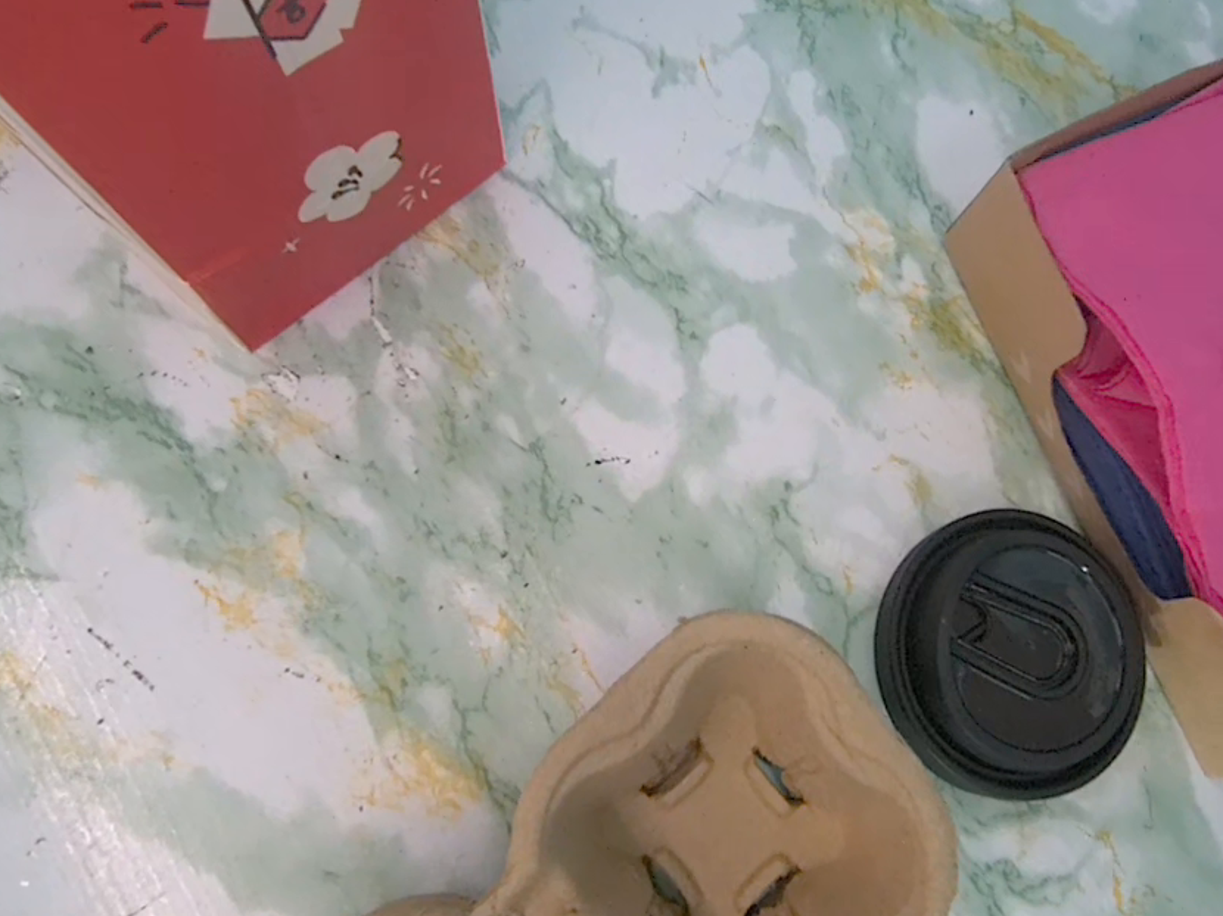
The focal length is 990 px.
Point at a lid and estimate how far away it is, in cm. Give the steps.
Location: (1010, 628)
Edge pixels: (875, 654), (1144, 654)
Size in the image = 1144 - 875 = 269 px
Real size ~ 8.9 cm
Distance = focal length * real size / size in the image = 990 * 8.9 / 269 = 32.8 cm
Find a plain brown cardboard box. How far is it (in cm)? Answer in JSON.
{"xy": [1029, 308], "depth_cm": 34.1}
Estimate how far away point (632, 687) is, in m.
0.262
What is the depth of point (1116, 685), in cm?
33.0
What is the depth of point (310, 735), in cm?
30.8
